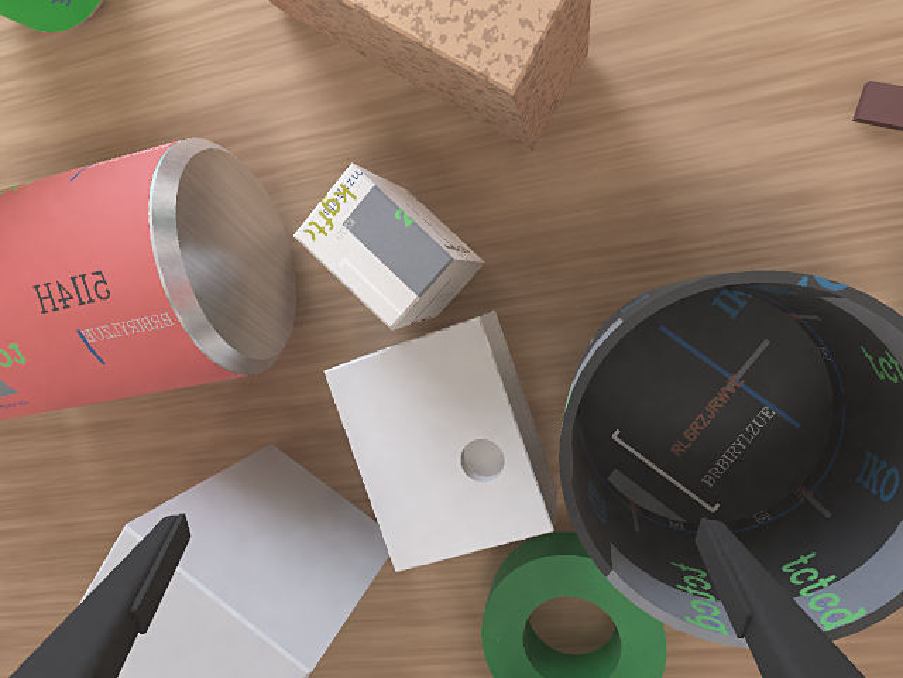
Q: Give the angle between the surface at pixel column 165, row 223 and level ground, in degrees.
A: 46 degrees.
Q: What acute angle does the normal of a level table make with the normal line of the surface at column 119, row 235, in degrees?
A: 12 degrees.
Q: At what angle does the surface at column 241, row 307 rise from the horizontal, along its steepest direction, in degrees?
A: 90 degrees.
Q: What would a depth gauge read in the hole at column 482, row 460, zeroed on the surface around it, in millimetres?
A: 6 mm.
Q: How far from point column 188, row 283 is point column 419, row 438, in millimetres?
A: 79 mm.
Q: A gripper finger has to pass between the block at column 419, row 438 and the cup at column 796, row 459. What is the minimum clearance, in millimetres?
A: 11 mm.
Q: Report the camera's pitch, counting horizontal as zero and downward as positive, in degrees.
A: 77 degrees.
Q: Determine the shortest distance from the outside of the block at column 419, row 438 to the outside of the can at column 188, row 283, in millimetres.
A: 18 mm.
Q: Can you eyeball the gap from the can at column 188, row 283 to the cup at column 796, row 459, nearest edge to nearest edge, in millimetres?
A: 94 mm.
